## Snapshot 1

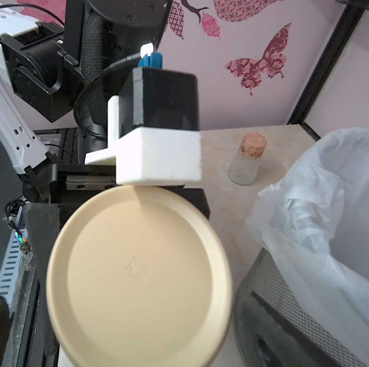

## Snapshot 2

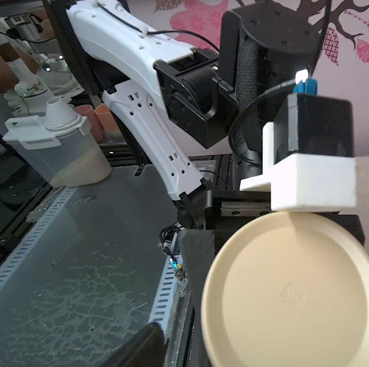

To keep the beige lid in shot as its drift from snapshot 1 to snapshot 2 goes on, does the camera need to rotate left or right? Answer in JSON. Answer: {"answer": "right"}
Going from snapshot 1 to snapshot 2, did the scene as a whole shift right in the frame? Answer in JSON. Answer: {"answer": "yes"}
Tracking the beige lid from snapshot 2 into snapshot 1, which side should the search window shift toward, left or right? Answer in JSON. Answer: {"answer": "left"}
